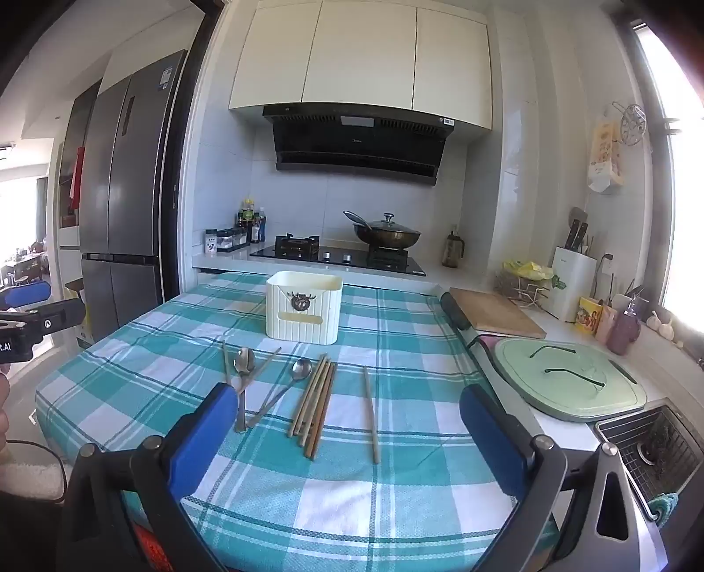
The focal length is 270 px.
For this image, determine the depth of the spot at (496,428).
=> 7.7 cm
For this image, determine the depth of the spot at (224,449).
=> 28.2 cm
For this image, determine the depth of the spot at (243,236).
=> 129.1 cm
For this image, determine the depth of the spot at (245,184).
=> 139.1 cm
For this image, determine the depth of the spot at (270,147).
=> 137.1 cm
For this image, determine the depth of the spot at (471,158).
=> 119.8 cm
